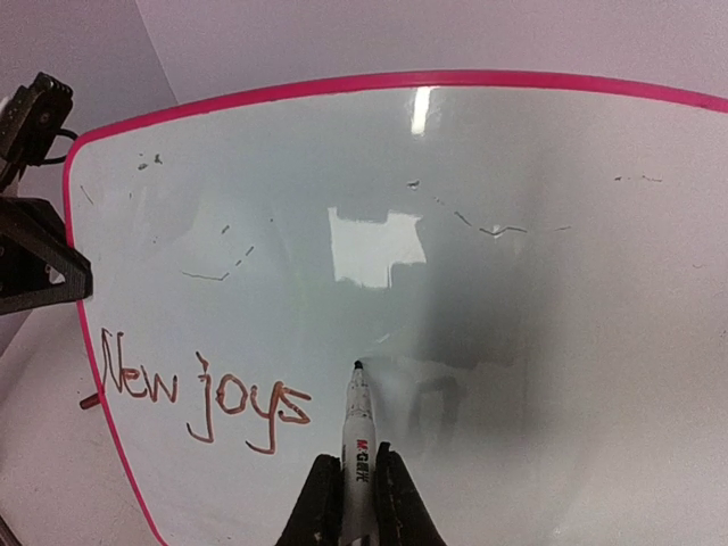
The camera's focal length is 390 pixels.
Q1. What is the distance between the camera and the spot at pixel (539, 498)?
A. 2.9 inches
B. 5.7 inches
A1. B

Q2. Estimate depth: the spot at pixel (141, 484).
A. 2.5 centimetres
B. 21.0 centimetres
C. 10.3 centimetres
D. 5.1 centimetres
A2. B

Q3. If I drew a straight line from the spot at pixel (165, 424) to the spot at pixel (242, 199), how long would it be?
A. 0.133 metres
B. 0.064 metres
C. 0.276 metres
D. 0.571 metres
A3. A

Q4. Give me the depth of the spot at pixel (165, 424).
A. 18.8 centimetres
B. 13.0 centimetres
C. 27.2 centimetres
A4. A

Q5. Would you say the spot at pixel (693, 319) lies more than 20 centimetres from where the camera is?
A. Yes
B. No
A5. B

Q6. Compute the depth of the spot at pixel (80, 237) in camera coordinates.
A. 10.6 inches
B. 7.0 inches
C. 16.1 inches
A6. B

